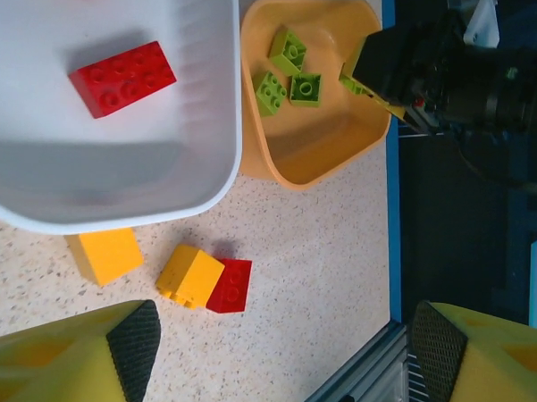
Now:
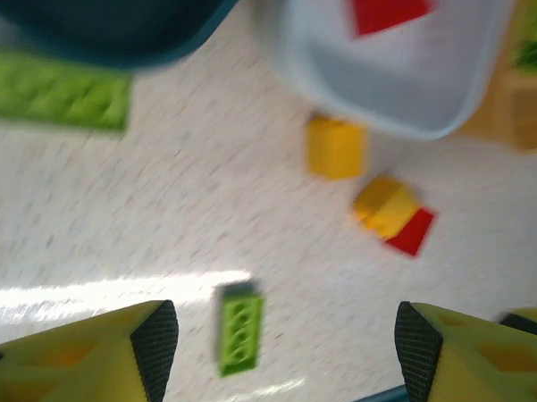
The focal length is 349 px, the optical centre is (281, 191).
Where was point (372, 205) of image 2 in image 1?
[172, 282]
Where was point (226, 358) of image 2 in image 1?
out of view
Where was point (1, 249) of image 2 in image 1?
out of view
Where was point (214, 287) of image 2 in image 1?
out of view
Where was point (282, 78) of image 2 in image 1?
[6, 192]
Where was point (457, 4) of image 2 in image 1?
[200, 68]
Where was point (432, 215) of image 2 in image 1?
[246, 265]
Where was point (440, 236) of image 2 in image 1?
[270, 272]
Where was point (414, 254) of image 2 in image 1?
[240, 307]
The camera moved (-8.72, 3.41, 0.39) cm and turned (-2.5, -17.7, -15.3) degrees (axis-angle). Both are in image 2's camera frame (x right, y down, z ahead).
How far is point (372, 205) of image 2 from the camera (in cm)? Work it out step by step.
In image 1: (172, 282)
Lens distortion: small
Without the rotation = (172, 282) rotated by (2.5, 17.7, 15.3) degrees = (266, 246)
Parallax in x = 266 − 372 = -106 px
Pixels from centre = 266 − 281 = -15 px
Depth = (focal length × move right − pixels from centre × move ahead) ÷ parallax = (349 × (-8.72) − (-15) × 0.39) ÷ (-106) = (-3043.28 − (-5.85)) ÷ (-106) = -3037.43 ÷ (-106) = 28.7 cm
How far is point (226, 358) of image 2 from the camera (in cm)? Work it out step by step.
In image 1: out of view, so can't triangulate
Estimated depth ≈ 26.2 cm
